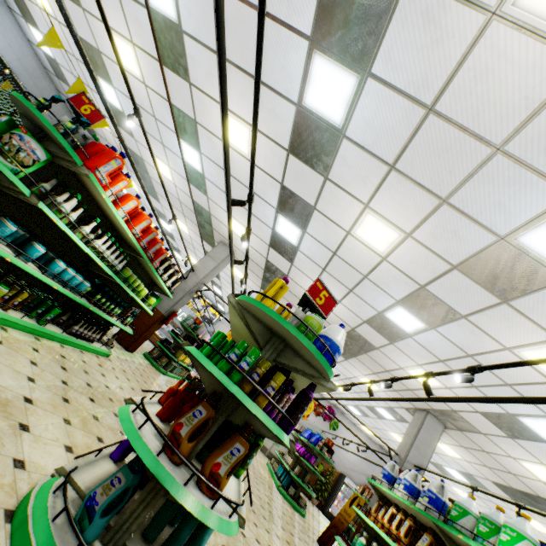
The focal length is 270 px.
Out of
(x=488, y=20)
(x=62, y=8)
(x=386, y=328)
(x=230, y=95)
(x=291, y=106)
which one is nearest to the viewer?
(x=488, y=20)

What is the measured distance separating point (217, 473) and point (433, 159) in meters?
4.14

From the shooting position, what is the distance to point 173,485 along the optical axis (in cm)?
158

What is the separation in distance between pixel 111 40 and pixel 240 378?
4.51 metres

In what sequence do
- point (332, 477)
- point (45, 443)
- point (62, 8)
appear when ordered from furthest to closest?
point (332, 477)
point (62, 8)
point (45, 443)

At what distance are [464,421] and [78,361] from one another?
31.9 feet

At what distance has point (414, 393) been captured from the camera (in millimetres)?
8781

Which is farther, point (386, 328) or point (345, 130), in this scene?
point (386, 328)

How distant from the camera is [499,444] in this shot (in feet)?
24.4

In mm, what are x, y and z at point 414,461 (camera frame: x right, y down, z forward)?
(4323, 5760, 8359)

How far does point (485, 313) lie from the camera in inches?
186

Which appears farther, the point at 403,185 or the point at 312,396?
the point at 403,185

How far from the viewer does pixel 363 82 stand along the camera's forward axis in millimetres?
3498

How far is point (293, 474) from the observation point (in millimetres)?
9883

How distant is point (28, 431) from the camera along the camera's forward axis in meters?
2.26

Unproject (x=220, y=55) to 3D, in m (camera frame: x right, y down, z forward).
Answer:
(-0.39, -1.60, 2.02)

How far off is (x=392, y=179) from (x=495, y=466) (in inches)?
395

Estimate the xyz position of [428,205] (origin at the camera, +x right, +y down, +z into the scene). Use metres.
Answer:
(2.31, -1.01, 4.05)

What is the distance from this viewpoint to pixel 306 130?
4.56 m

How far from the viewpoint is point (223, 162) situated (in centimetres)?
689

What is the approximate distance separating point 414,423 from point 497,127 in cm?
939

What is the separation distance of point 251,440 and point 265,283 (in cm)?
850

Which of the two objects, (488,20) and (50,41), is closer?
(488,20)
